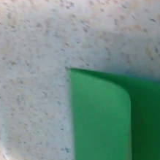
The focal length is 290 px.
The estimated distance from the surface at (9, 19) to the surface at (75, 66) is 3.4 inches.
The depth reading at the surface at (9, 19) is 9.6 inches.
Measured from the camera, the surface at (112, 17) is 6.2 inches away.
